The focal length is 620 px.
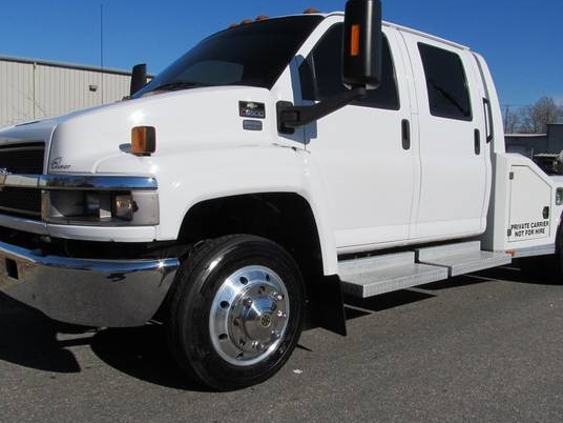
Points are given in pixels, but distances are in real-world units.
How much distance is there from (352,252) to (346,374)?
915 millimetres

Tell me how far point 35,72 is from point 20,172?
20820 mm

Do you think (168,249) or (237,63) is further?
(237,63)

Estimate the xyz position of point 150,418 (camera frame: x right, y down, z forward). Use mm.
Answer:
(-682, 1077, 3217)

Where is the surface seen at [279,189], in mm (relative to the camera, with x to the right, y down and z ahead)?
(-9, -128, 3651)

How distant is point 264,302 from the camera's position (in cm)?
360

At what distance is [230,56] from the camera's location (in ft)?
14.6

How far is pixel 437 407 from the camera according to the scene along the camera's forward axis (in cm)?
341

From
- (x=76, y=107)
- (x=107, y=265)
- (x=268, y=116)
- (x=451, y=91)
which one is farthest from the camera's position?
(x=76, y=107)

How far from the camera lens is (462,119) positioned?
17.7 feet

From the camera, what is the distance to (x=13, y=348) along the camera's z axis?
429cm

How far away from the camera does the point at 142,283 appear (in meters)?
3.15

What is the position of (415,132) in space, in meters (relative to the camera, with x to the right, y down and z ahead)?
(1.05, -0.62, 4.80)

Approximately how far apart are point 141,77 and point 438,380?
3.82 meters

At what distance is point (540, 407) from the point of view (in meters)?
3.43

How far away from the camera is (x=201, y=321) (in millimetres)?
3343

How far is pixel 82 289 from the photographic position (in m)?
3.15

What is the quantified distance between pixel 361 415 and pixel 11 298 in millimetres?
2201

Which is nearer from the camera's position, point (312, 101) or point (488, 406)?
point (488, 406)

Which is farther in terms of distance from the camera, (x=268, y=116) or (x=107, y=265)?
(x=268, y=116)

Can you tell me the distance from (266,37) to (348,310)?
2517 millimetres

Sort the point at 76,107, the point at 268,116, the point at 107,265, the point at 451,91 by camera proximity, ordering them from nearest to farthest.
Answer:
the point at 107,265
the point at 268,116
the point at 451,91
the point at 76,107

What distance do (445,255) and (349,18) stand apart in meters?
2.58
